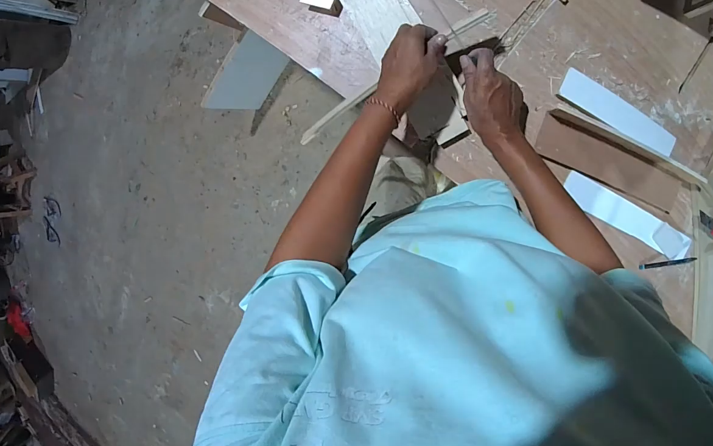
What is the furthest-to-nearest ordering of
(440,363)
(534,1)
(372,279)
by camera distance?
(534,1)
(372,279)
(440,363)

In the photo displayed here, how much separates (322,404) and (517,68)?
0.466 meters

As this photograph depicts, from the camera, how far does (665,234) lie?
43.8cm

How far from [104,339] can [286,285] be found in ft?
8.083

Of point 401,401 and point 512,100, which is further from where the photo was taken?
point 512,100

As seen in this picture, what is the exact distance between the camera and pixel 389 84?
38.2cm

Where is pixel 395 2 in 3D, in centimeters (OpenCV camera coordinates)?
(4.3, -29.7, 44.2)

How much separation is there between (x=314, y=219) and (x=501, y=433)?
0.808 feet

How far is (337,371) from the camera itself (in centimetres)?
21.9

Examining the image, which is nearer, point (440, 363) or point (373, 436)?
point (373, 436)

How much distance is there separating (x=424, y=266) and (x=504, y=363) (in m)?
0.106

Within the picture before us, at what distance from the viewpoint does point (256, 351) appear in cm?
24.0

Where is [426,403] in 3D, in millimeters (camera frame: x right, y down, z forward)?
(37, 105, 197)

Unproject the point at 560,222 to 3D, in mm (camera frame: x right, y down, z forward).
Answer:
(215, 0, 356)

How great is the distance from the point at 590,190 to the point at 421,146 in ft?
0.822

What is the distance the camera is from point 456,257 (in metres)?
0.303

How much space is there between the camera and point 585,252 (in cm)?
33.0

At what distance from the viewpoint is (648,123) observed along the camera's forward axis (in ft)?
1.313

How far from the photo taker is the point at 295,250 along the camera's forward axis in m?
0.347

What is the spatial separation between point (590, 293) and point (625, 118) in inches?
12.95

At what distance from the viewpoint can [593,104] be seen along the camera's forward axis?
0.411 metres

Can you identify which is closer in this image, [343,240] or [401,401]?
[401,401]

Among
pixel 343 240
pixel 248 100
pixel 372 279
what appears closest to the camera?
pixel 372 279
